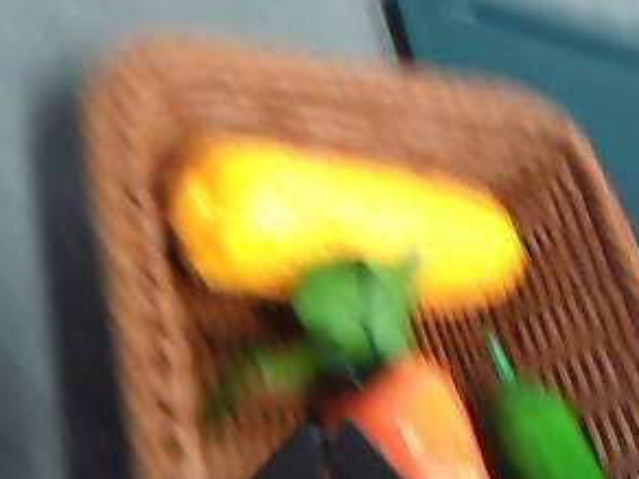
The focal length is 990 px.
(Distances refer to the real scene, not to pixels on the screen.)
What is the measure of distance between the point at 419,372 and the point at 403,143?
95 millimetres

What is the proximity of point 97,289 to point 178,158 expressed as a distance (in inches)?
1.94

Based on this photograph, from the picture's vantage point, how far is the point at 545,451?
0.314 metres

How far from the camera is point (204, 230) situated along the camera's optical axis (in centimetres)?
28.3

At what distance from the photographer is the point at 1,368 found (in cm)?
28.4

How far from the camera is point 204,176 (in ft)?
0.936

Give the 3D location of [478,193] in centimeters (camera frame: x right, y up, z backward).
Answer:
(6.1, 1.8, -38.1)

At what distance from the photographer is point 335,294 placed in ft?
0.968

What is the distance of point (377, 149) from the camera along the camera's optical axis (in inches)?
13.80

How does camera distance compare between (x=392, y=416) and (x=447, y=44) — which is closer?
(x=392, y=416)

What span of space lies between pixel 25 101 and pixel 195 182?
0.086 m

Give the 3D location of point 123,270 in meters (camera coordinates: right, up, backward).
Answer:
(-0.048, -0.007, -0.243)

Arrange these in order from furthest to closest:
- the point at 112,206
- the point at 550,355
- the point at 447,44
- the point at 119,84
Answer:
1. the point at 447,44
2. the point at 550,355
3. the point at 119,84
4. the point at 112,206

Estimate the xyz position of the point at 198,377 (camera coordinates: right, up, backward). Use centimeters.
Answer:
(-3.6, -4.1, -30.1)

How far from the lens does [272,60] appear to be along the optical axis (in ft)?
1.015

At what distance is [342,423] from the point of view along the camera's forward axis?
12.8cm

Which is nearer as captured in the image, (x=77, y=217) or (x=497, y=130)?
(x=77, y=217)

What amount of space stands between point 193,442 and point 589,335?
0.177 m

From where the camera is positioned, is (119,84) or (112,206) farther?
(119,84)

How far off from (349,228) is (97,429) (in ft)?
0.305

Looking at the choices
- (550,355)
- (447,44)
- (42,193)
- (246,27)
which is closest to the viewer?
(42,193)

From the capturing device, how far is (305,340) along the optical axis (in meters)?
0.302

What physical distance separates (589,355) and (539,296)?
29mm
